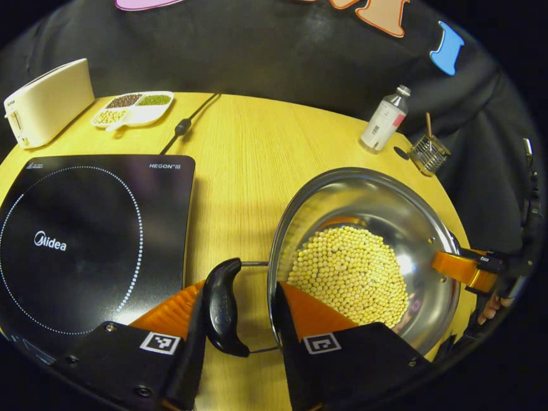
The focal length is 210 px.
[request] The black induction cooktop at (77,240) further away than the point at (316,72)?
[reply] nope
[request] How far is the steel pot at (365,203) from me, looking through this camera?
[reply] It's about 21.3 cm away.
[request] Work out which of the point at (310,62) and the point at (373,87) is closer to the camera.
[reply] The point at (310,62) is nearer the lens.
